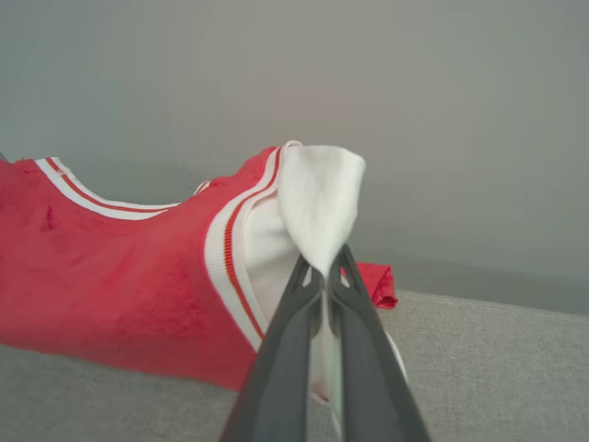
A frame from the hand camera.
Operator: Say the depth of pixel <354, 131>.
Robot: 12.4 in.
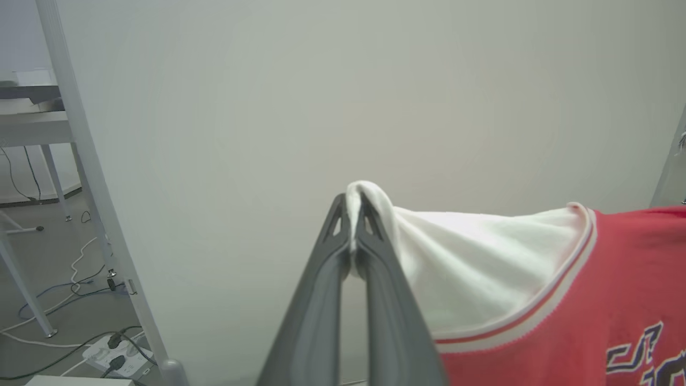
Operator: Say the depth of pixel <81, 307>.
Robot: 39.0 in.
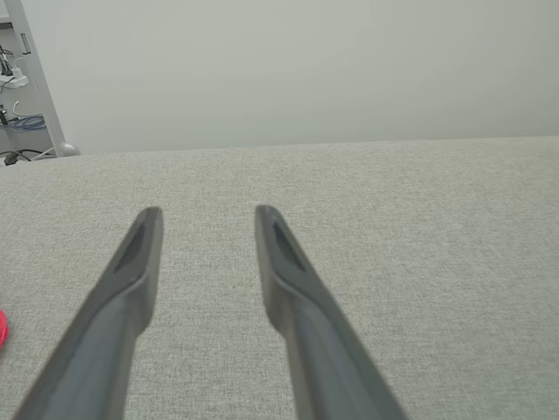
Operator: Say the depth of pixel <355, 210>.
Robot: 14.0 in.
